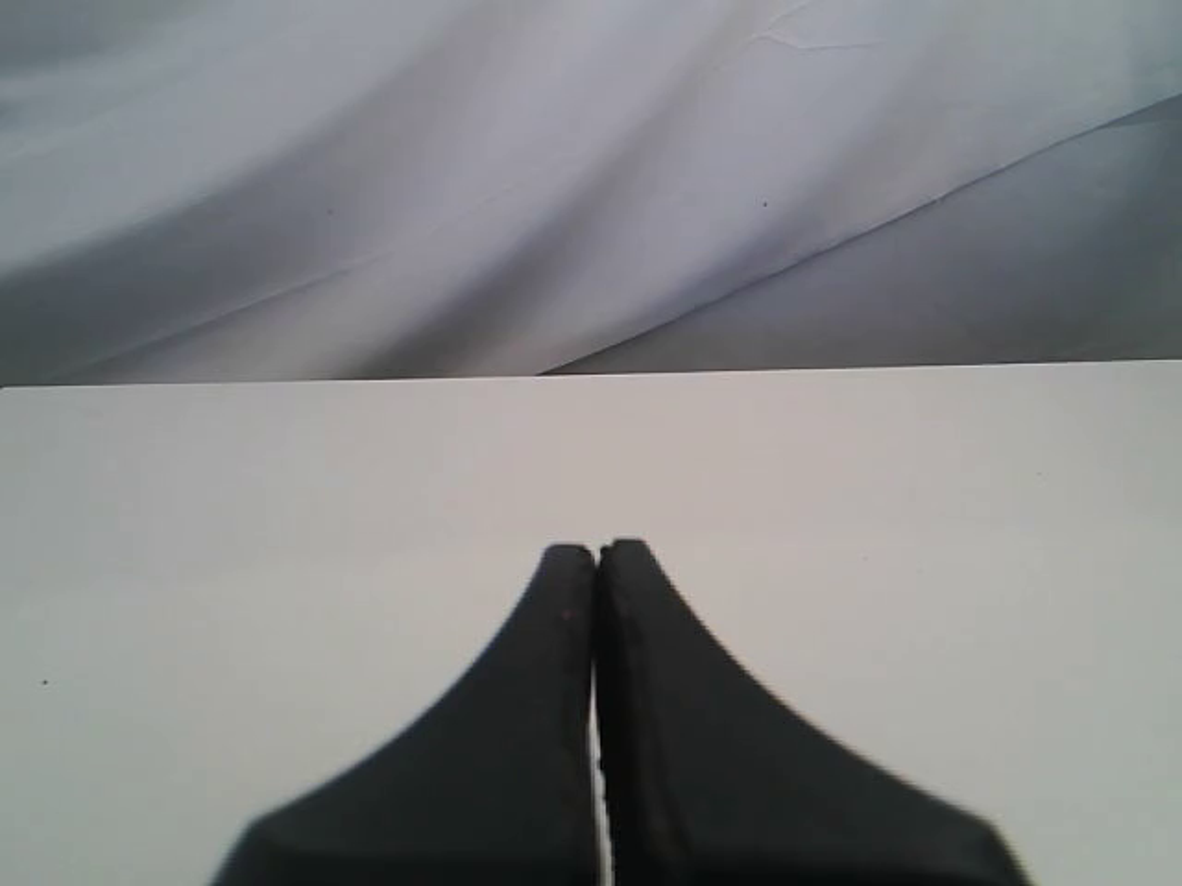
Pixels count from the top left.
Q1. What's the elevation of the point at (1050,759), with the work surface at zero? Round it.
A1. about 0 cm

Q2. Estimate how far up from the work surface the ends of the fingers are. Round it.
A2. about 21 cm

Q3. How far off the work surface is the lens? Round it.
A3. about 29 cm

